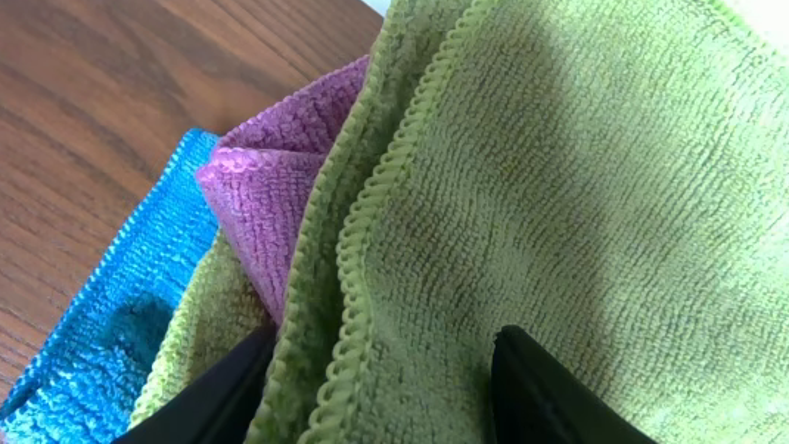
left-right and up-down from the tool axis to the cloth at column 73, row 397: 0.074m left, 0.024m down
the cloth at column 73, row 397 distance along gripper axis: 0.007m
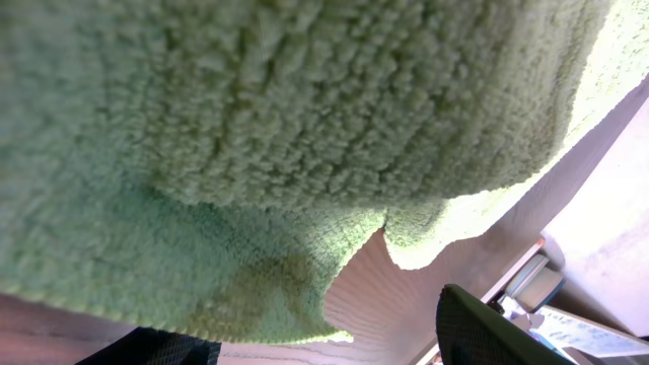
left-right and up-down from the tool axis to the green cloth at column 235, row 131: 0.013m left, 0.057m up
